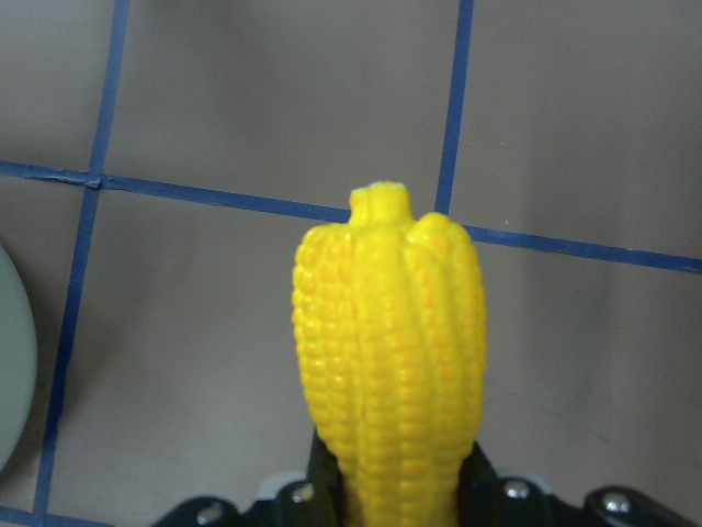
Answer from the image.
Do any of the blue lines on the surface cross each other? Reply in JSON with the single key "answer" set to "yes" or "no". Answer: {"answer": "yes"}
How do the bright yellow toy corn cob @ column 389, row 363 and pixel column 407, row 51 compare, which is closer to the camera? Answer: bright yellow toy corn cob @ column 389, row 363
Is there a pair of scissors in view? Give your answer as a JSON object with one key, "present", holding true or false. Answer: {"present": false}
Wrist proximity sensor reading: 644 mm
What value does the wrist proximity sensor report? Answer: 644 mm
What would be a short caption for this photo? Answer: Toy corn cob held above a taped grid
